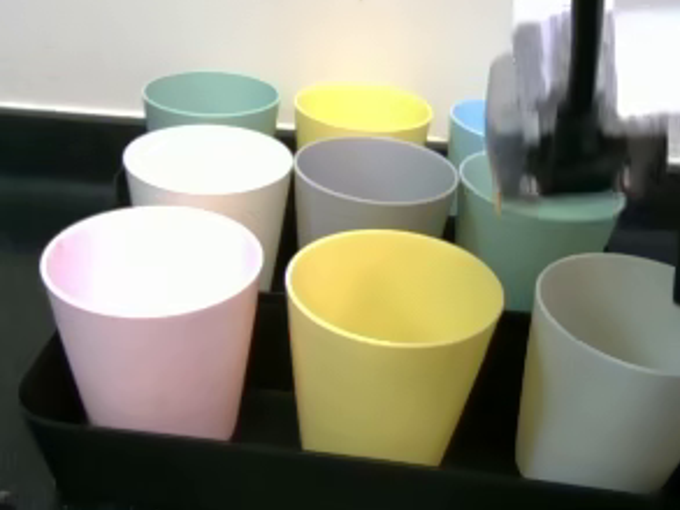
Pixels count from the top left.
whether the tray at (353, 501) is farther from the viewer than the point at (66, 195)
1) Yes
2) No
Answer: 2) No
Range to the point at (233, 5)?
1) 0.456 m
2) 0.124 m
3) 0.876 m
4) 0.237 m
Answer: 1) 0.456 m
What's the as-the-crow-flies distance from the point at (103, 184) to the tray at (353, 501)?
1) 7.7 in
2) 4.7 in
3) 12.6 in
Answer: 3) 12.6 in
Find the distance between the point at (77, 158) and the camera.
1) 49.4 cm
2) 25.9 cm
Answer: 1) 49.4 cm
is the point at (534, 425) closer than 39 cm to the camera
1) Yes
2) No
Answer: 1) Yes
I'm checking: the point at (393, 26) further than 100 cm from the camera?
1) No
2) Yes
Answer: 1) No
